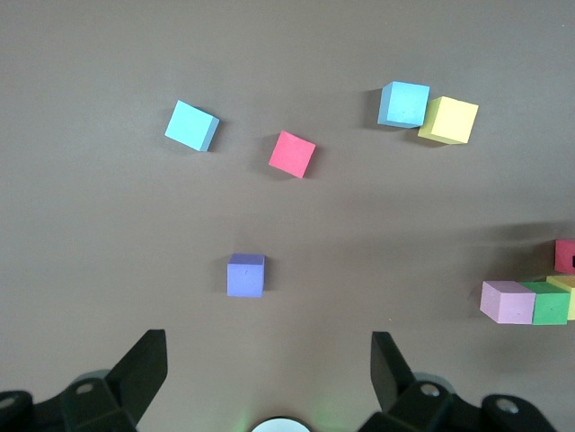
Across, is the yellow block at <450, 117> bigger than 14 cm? no
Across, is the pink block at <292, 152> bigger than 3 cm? yes
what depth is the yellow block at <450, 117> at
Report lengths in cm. I'd estimate 55.3 cm.
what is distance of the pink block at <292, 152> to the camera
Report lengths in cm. Depth: 55.9 cm.
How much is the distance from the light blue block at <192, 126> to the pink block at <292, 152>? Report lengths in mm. 163 mm
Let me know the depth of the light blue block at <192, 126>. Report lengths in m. About 0.550 m from the camera.
